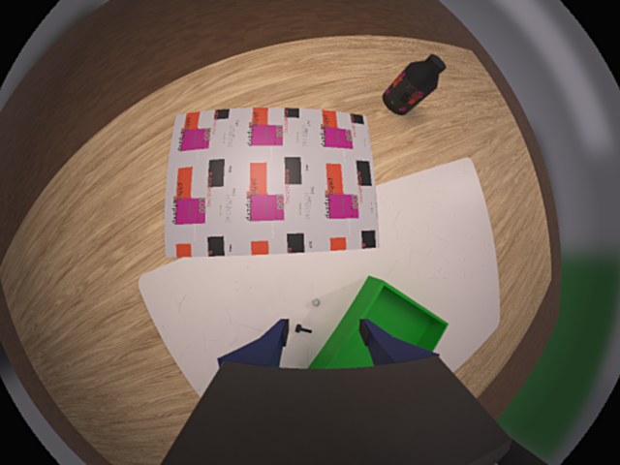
Prompt: In gripper terms, how much left/right and up/down until the tool tip points at the bolt (inches)? Just the number. Use signs: + is right and up.
Response: (-1.0, -2.2)

Prompt: What move in the plane perpendicular to the gripper's axis makes the tool tip face pixel <208, 78> head-on (inches)? Just the number. Count right and up as positive.
Response: (-6.9, 12.4)

Prompt: How far in front of the end effector tip, along its axis, is the tray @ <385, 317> (inches)? Just the number.
Response: 5.1

